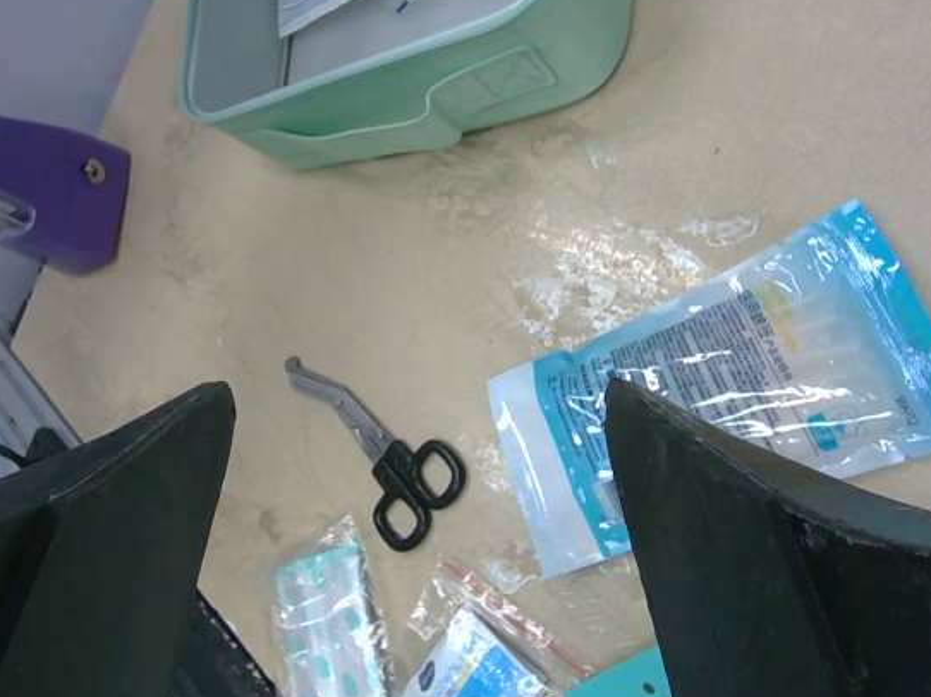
If the hand keeps moving straight where it points, how far until the fingertips are level with the medicine kit located at (519, 30)? Roughly is fine.
=> 0.19 metres.
If the hand keeps moving straight where it points, how far until the fingertips are level with the blue packet located at (813, 352)? Roughly is fine.
=> 0.07 metres.
The blue packet located at (813, 352) sits on which side of the fingers, left or right?
=> Right.
